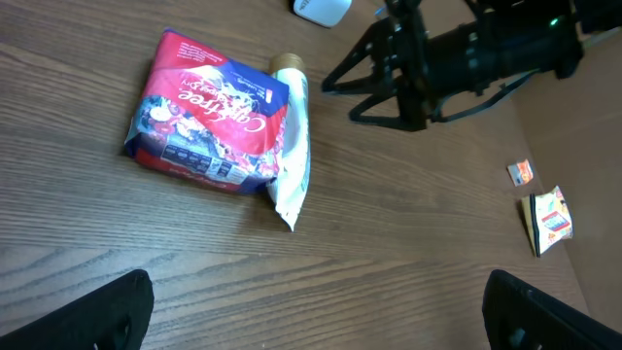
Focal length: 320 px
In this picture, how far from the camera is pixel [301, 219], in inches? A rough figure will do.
About 14 inches

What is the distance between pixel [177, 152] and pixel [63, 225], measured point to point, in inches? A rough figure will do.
About 4 inches

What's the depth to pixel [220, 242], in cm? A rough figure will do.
About 31 centimeters

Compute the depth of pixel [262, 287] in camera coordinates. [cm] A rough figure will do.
About 31 centimeters

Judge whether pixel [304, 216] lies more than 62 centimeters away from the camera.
No

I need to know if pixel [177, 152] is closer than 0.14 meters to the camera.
No

